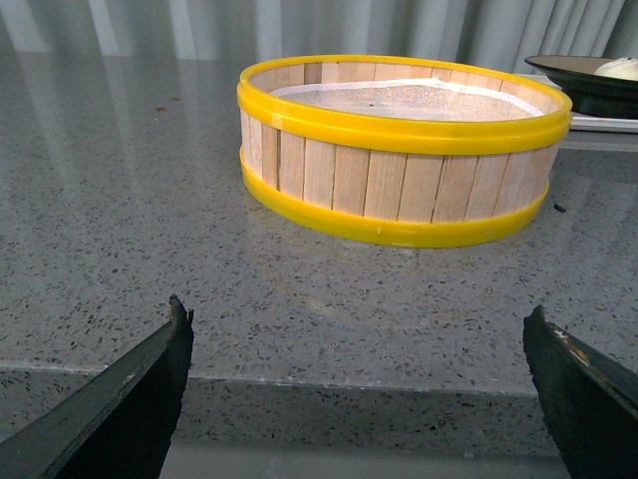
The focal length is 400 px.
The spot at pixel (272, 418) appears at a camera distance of 14.8 cm.
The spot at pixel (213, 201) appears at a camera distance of 25.3 cm.
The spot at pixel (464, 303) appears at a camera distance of 17.8 cm.
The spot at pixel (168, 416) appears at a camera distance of 8.6 cm.
